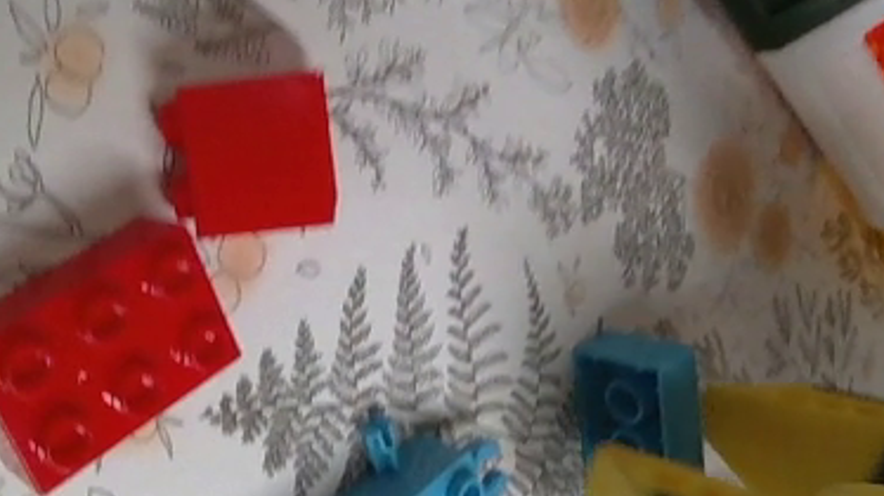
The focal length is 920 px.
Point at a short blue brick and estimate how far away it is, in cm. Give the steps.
Location: (637, 381)
Edges: (575, 400), (698, 400)
Size in the image = 698 − 575 = 123 px
True size ≈ 3.7 cm
Distance from the camera = focal length × true size ÷ size in the image = 920 × 3.7 ÷ 123 = 27.7 cm
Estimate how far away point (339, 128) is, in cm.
22.6
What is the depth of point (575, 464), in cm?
29.4
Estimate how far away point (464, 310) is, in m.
0.258
